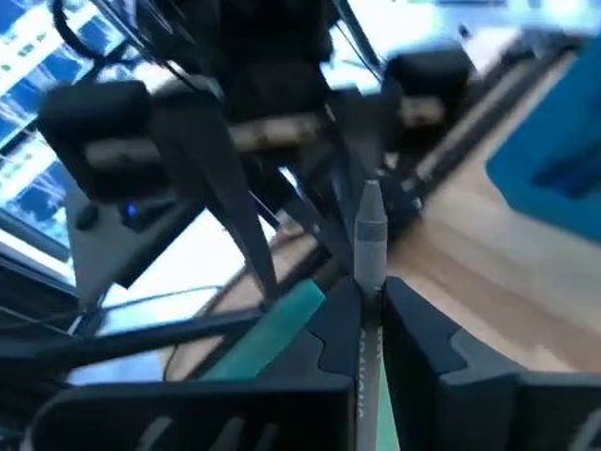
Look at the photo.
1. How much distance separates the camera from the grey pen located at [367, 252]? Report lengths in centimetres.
approximately 9.9 centimetres
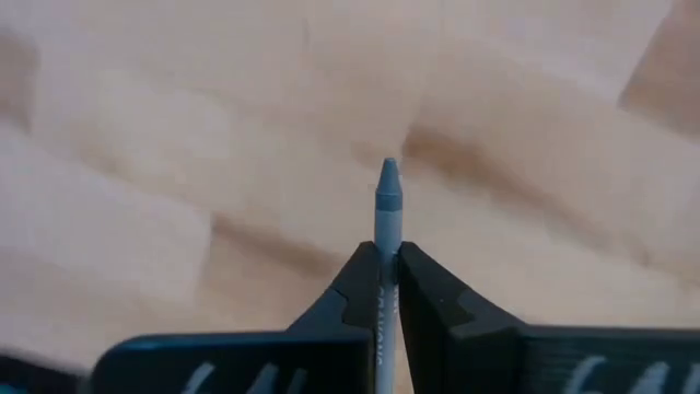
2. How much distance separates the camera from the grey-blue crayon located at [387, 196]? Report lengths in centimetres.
approximately 10.1 centimetres
